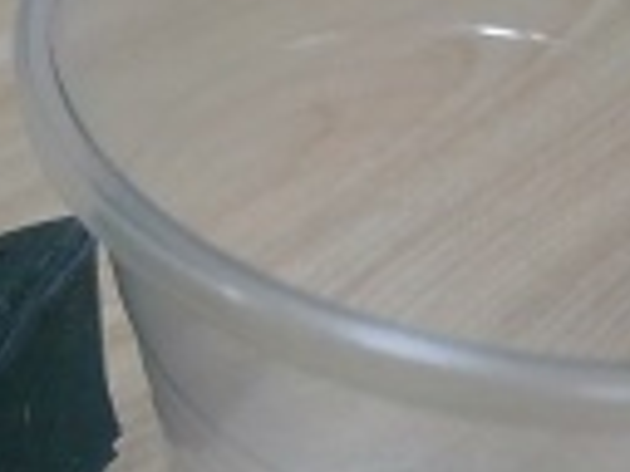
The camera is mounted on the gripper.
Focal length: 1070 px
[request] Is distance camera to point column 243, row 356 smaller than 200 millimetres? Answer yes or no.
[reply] Yes
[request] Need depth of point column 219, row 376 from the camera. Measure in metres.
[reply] 0.072 metres
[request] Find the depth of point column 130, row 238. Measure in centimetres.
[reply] 6.9 centimetres
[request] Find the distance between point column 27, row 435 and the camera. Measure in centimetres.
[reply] 8.2 centimetres
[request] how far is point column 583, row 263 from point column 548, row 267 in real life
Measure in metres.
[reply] 0.007 metres
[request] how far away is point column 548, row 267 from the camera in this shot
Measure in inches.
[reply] 7.6 inches
